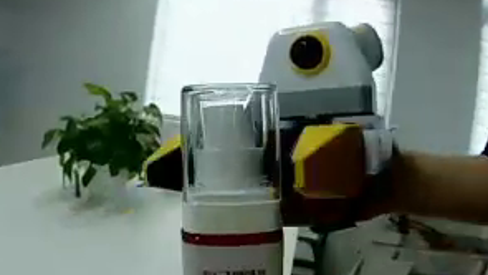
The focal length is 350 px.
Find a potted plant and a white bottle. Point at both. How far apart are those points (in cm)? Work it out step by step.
Potted plant: pixel (111, 139), depth ≈ 96.5 cm
White bottle: pixel (230, 123), depth ≈ 9.4 cm
Difference in the image plane ≈ 31.7 cm
Depth difference = 96.5 − 9.4 = 87.1 cm
Total distance = √(difference in the image plane² + depth difference²) = √(31.7² + 87.1²) = 92.7 cm
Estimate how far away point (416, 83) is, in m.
2.107
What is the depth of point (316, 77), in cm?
21.0
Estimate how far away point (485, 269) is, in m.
2.052
